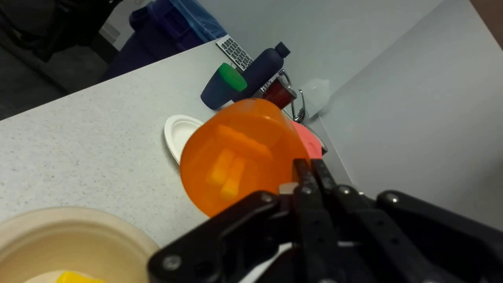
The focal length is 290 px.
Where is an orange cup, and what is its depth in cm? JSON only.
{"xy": [243, 147], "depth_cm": 17.7}
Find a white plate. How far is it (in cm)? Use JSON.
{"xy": [182, 125], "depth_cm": 51.3}
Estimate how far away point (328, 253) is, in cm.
8.1
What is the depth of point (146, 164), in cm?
38.2
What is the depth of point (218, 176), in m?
0.18
